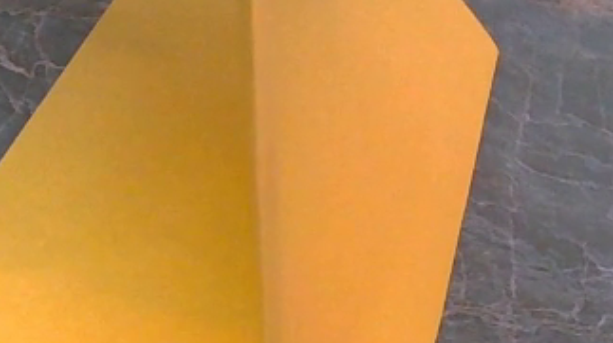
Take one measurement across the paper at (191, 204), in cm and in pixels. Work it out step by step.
Actual span ≈ 9.4 cm
Opposite edges: (3, 164), (450, 261)
Apparent span = √((450 − 3)² + (261 − 164)²) = 457 px
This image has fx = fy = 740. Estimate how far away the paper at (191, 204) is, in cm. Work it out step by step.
Distance = focal length × actual span ÷ apparent span = 740 × 9.4 ÷ 457 = 15.2 cm
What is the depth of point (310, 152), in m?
0.147
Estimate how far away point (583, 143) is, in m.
0.170
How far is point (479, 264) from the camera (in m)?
0.150
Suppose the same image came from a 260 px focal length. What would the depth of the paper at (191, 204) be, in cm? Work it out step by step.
Distance = focal length × actual span ÷ apparent span = 260 × 9.4 ÷ 457 = 5.3 cm
